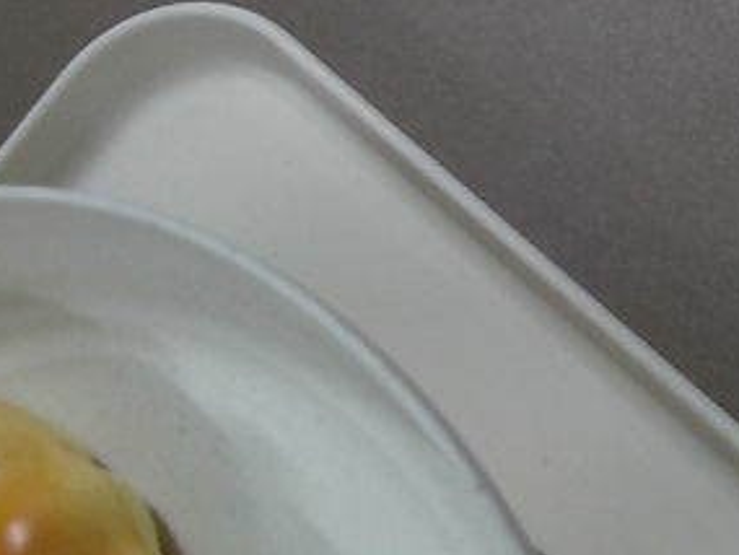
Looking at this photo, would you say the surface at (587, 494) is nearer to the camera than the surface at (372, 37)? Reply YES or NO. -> YES
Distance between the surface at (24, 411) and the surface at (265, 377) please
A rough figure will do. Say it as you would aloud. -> four centimetres
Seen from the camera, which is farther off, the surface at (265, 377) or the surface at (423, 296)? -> the surface at (423, 296)
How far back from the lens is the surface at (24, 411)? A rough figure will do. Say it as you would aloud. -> twenty centimetres
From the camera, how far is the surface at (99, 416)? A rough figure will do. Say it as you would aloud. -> twenty centimetres
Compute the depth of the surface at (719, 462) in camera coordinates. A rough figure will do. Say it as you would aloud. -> nineteen centimetres
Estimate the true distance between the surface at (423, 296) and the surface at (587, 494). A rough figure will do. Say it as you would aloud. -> five centimetres
